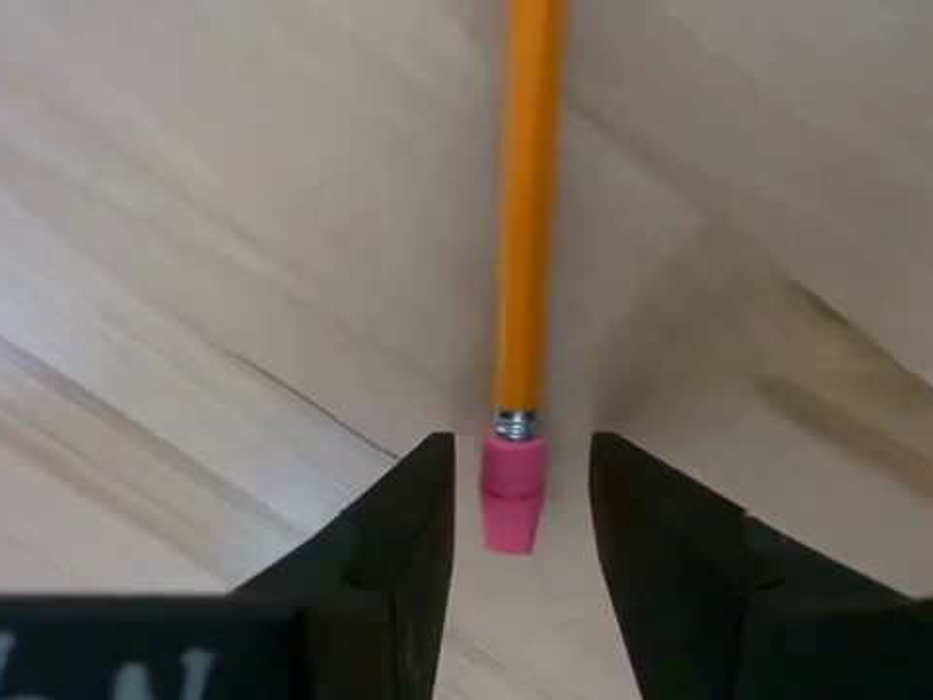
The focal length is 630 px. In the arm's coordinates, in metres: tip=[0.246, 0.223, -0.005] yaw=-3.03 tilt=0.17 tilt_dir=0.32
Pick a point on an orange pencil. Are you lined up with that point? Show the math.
Orange pencil: pixel (516, 448)
Going straight down, the gripper lands at: (533, 458)
Error right in the image ~ -0.003 m
Error up in the image ~ 0.003 m
Image right, in the arm's axes = (cos(yaw), sin(yaw)) = (cos(-3.03), sin(-3.03)) = (-0.994, -0.111)
Image up, in the arm's axes = (-sin(yaw), cos(yaw)) = (0.111, -0.994)
Move = error right * image right + error up * image up = -0.003 * (-0.994, -0.111) + 0.003 * (0.111, -0.994) = (0.003, -0.003) m
Goal = tip + move = (0.246, 0.223) + (0.003, -0.003) = (0.249, 0.220) m
Length of the move = sqrt(0.003**2 + (-0.003)**2) = 0.004 m
Lined up (within 0.02 m)? 0.004 < 0.02, so yes
